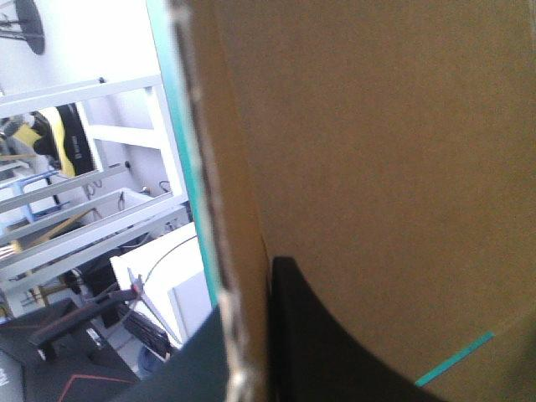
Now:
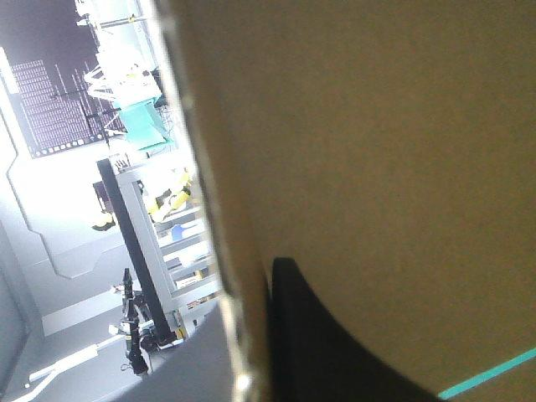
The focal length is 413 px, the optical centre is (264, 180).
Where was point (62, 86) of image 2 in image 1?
out of view
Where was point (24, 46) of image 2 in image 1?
out of view
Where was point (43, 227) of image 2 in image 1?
out of view
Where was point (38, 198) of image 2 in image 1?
out of view
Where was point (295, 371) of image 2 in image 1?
on the gripper
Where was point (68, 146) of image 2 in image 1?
out of view
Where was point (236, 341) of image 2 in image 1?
on the gripper
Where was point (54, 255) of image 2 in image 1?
out of view
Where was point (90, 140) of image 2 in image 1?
out of view
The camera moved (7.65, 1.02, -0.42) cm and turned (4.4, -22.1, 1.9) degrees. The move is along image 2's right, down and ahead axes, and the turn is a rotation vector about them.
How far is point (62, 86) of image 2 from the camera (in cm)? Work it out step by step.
In image 1: out of view, so can't triangulate
Estimated depth ~ 393.5 cm
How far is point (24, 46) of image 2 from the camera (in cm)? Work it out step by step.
In image 1: out of view, so can't triangulate
Estimated depth ~ 376.0 cm
